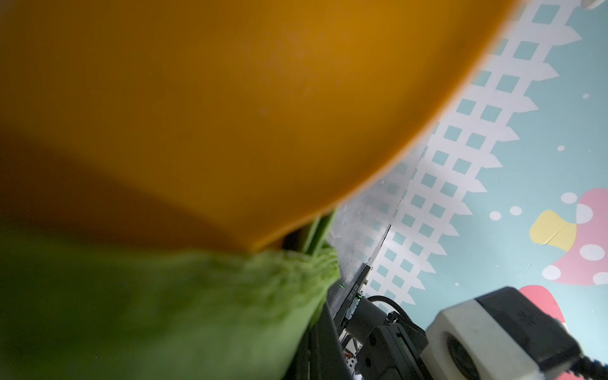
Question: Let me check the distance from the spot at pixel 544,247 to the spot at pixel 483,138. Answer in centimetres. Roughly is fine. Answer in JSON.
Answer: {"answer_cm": 25}

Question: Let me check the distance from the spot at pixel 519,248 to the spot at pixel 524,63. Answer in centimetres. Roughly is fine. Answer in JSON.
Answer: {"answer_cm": 38}

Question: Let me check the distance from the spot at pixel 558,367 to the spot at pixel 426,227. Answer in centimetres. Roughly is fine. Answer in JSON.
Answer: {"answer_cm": 55}

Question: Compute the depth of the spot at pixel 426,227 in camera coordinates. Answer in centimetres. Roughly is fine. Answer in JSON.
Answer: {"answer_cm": 58}

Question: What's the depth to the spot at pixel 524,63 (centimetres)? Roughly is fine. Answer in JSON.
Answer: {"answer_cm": 44}

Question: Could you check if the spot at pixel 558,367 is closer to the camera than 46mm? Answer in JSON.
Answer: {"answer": false}

